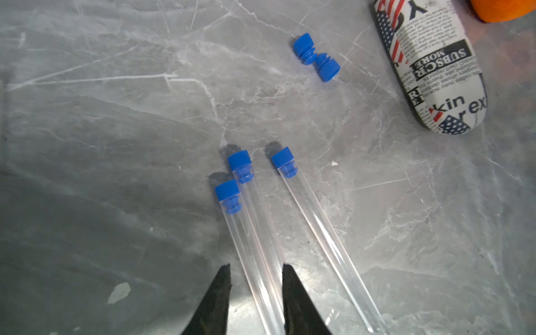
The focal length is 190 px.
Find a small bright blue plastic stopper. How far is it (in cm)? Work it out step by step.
Pixel: (227, 192)
Endpoints: (220, 201), (239, 194)
Apparent span = √((239 − 220)² + (201 − 194)²) = 20 px
Physical span ≈ 1.4 cm
Distance from the camera = focal length × physical span ÷ apparent span = 190 × 1.4 ÷ 20 = 13.3 cm
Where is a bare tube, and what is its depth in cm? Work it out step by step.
Pixel: (265, 292)
Endpoints: (241, 263), (262, 255)
Apparent span = √((262 − 241)² + (263 − 255)²) = 22 px
Physical span ≈ 1.6 cm
Distance from the camera = focal length × physical span ÷ apparent span = 190 × 1.6 ÷ 22 = 13.8 cm
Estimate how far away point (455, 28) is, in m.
0.167
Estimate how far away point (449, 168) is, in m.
0.195
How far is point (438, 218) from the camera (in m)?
0.183
